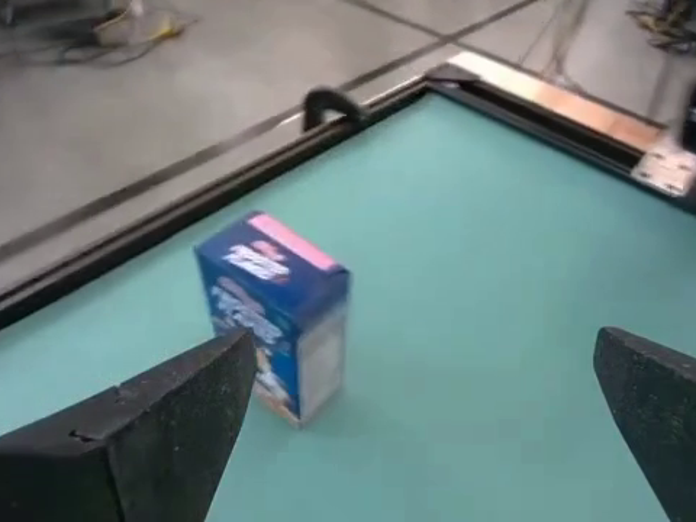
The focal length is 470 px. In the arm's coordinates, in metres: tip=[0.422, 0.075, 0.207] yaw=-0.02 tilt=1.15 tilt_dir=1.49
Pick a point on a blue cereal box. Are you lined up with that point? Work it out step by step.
Blue cereal box: at (276, 284)
Where the gripper would land if lowered straight down: below the image
Gap right in the image ≈ -0.052 m
Gap up in the image ≈ 0.092 m
Image right, in the arm's axes = (cos(yaw), sin(yaw)) = (cos(-0.02), sin(-0.02)) = (1.000, -0.020)
Image up, in the arm's axes = (-sin(yaw), cos(yaw)) = (0.020, 1.000)
Move = gap right × image right + gap up × image up = -0.052 × (1.000, -0.020) + 0.092 × (0.020, 1.000) = (-0.050, 0.093) m
New position = tip + move = (0.422, 0.075) + (-0.050, 0.093) = (0.372, 0.168) m
Distance to move = √((-0.050)² + 0.093²) = 0.106 m
Lined up (within 0.02 m)? 0.106 ≥ 0.02, so no
